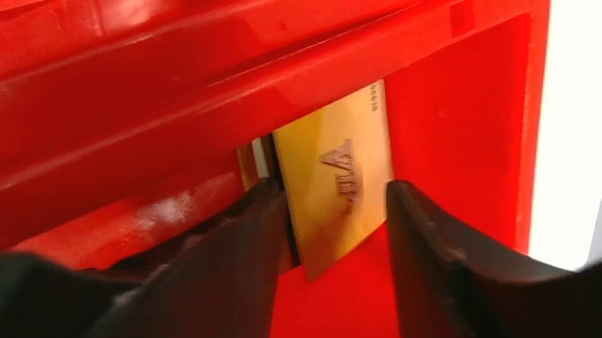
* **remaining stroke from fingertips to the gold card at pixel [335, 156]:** 0.8 centimeters
